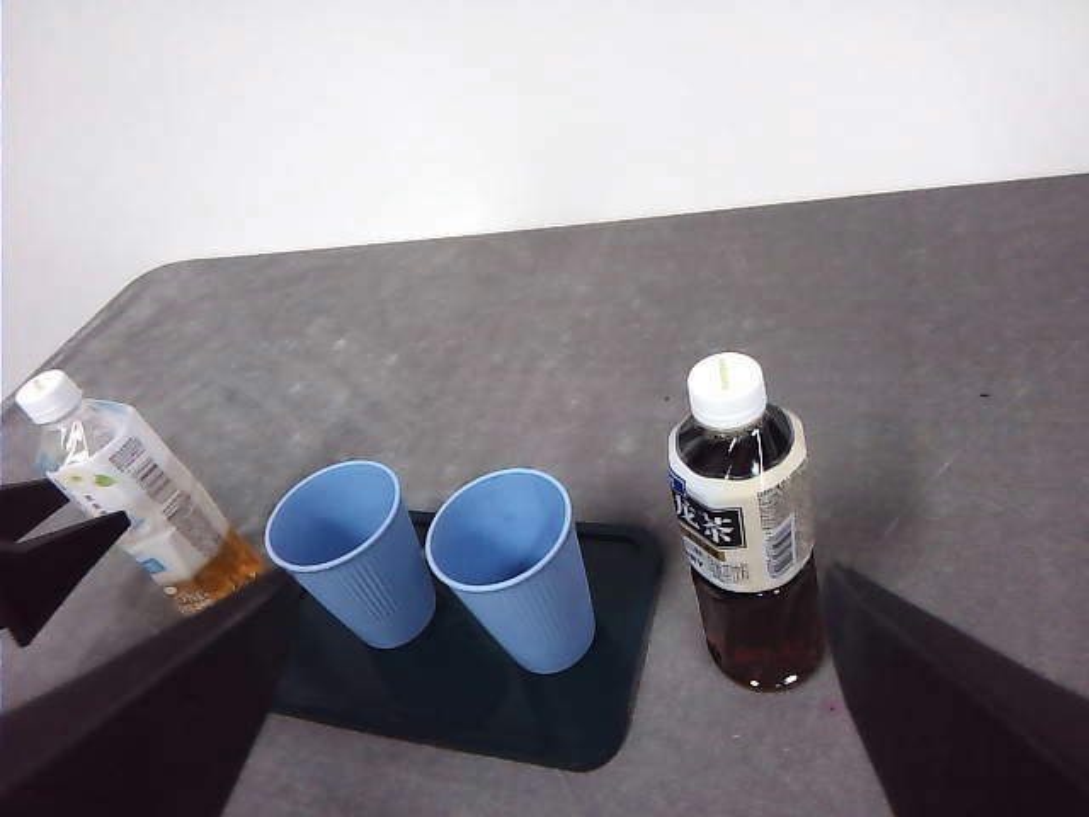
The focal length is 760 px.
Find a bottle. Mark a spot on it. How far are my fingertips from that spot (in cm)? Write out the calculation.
Where the fingertips would meet: pixel (564, 590), depth: about 12.3 cm
Bottle: pixel (742, 506), depth: about 32.0 cm
Forward = object depth - fingertip depth = 32.0 - 12.3 = 19.7 cm
Right of the fingertips: about 7.6 cm
Down from the fingertips: about 1.2 cm
Total distance = sqrt(forward^2 + right^2 + down^2) = sqrt(19.7^2 + 7.6^2 + 1.2^2) = 21.1 cm
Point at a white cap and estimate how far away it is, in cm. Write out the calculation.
Pixel: (727, 399)
Edge pixels: (720, 353), (733, 428)
Apparent span = sqrt((733 - 720)^2 + (428 - 353)^2) = 76 px
Real span: about 3.3 cm
Depth = focal length * real span / apparent span = 760 * 3.3 / 76 = 33.0 cm
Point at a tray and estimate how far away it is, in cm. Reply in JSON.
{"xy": [448, 690], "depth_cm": 47.0}
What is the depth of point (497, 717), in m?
0.449
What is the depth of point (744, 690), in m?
0.429
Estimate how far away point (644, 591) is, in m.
0.484
